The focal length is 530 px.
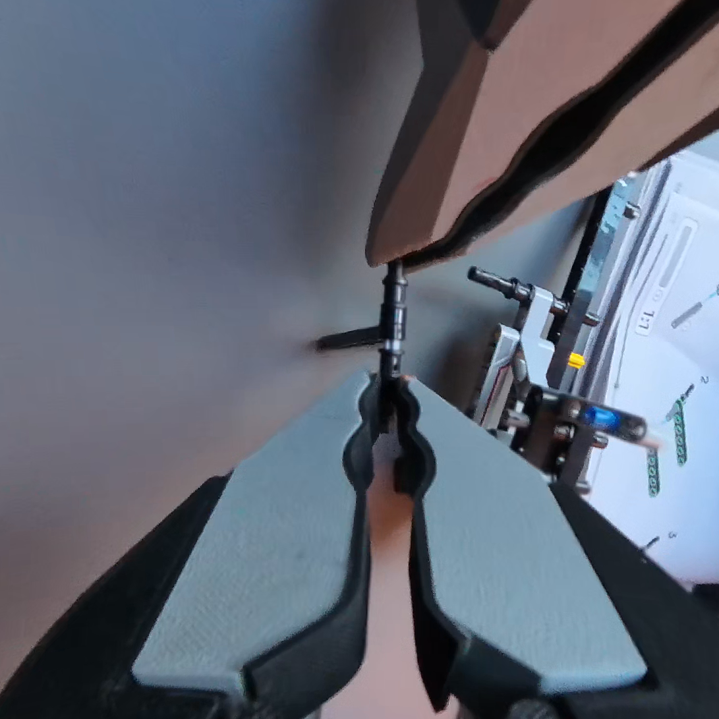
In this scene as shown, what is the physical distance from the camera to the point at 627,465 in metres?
0.219

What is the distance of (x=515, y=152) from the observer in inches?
4.60

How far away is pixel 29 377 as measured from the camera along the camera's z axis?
17.1cm

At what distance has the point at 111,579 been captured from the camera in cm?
7.5

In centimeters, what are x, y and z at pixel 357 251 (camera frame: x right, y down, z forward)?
(0.0, -3.3, 18.4)

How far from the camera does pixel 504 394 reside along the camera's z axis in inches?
7.42

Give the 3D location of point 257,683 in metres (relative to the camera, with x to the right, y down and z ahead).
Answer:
(-0.012, 0.039, 0.059)

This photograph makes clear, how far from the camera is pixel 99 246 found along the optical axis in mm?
166

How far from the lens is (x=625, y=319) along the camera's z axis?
0.214m

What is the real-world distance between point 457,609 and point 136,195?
0.481 ft

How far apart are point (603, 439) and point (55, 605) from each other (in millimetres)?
202

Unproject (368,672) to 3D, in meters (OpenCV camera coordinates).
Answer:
(0.005, 0.160, 0.247)

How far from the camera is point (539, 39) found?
9.8 cm

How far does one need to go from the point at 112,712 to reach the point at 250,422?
0.137 m

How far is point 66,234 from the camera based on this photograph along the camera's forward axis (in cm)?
16.3
